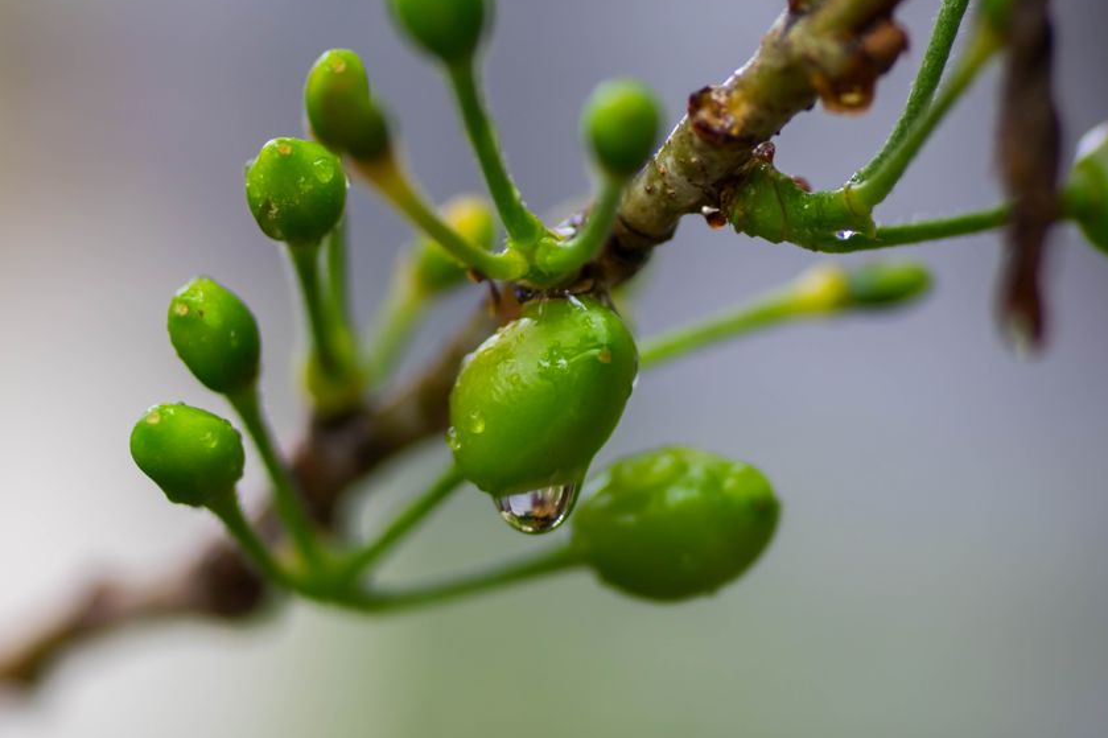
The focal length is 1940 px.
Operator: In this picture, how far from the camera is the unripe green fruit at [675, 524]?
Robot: It's roughly 10.8 centimeters from the lens.
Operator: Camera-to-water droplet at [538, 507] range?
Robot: Looks like 10.2 centimeters.
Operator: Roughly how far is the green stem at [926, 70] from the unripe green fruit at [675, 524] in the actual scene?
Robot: Approximately 3.0 centimeters.
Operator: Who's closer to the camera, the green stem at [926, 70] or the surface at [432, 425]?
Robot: the green stem at [926, 70]
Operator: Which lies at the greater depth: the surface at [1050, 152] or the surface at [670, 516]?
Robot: The surface at [670, 516], I'd say.
